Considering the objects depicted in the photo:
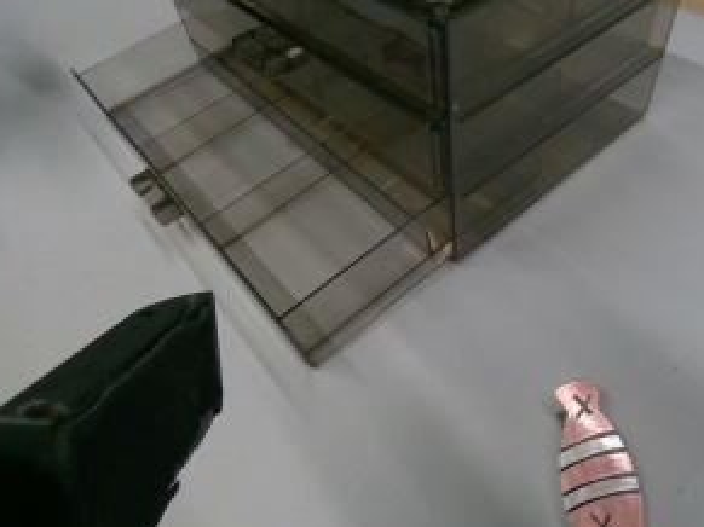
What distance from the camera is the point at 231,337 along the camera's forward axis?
21.5 cm

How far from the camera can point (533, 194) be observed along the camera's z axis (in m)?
0.221

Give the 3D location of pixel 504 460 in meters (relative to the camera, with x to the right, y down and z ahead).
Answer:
(0.049, 0.064, 0.164)

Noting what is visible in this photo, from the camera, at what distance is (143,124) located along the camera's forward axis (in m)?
0.318

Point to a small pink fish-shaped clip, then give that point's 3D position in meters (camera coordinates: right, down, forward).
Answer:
(598, 482), at (0.075, 0.067, 0.151)

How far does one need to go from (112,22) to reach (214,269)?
0.273 m

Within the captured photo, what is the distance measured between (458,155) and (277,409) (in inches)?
4.30

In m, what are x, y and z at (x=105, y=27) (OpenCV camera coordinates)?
(-0.178, -0.172, 0.408)

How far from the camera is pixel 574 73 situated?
0.186m

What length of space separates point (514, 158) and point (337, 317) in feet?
0.295

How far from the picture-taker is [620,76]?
0.685 feet

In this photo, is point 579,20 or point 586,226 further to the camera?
point 586,226

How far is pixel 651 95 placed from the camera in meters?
0.256

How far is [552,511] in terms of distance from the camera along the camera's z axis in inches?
5.94

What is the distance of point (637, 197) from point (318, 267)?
14.3cm

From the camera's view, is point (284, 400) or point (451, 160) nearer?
point (451, 160)

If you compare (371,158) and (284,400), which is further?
(371,158)

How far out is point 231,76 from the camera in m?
0.314
